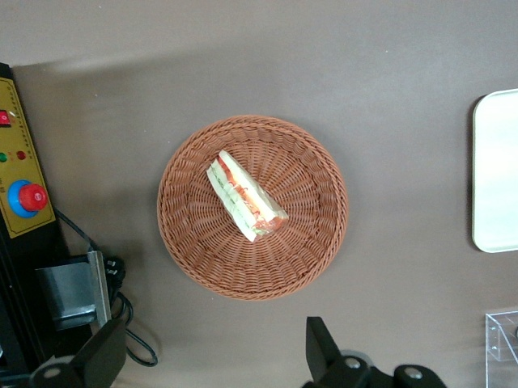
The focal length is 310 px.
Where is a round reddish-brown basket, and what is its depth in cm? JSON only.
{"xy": [307, 243], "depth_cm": 52.7}
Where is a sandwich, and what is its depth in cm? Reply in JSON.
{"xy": [244, 196], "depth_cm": 43.0}
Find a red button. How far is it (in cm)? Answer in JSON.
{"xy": [24, 198], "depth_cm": 46.3}
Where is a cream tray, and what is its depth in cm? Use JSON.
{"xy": [495, 170], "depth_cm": 50.9}
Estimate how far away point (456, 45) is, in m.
0.474
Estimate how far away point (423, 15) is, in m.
0.467
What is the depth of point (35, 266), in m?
0.474
